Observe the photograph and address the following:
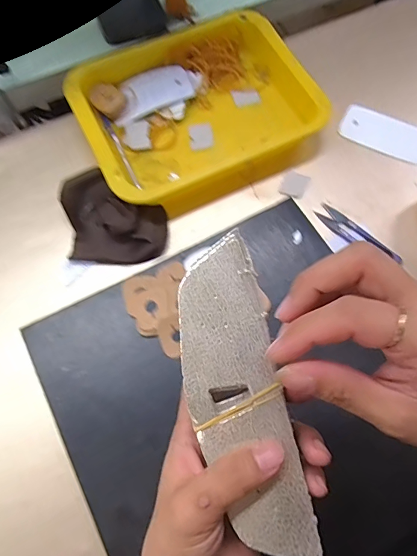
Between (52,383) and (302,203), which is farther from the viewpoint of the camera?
(302,203)

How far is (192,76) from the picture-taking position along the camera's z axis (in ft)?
1.677

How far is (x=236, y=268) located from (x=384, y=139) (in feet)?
1.161

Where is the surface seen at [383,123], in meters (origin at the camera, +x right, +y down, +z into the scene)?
(0.207, -0.183, 0.499)

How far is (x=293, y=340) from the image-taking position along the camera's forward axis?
186 mm

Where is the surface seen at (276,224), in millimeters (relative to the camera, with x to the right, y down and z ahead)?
(69, -55, 429)

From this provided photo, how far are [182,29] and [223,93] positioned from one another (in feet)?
0.296

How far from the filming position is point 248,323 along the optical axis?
0.767ft

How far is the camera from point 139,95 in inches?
19.49

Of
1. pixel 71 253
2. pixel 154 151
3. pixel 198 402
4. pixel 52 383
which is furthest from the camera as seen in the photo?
pixel 154 151

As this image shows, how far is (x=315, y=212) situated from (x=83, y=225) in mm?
249

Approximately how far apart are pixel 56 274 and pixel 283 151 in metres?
0.285

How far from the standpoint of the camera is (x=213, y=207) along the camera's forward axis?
46.3 centimetres

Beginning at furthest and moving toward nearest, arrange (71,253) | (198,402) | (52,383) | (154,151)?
(154,151) → (71,253) → (52,383) → (198,402)

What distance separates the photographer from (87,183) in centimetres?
45.2

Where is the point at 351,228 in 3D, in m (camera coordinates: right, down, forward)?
(0.151, -0.053, 0.446)

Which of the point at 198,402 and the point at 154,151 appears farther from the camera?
the point at 154,151

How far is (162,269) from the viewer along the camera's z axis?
1.323 feet

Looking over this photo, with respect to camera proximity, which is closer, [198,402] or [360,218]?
[198,402]

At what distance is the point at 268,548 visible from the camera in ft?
0.703

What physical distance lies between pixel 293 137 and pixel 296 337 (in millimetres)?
358

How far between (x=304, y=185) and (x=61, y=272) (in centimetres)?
27.8

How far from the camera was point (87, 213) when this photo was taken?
1.472 feet
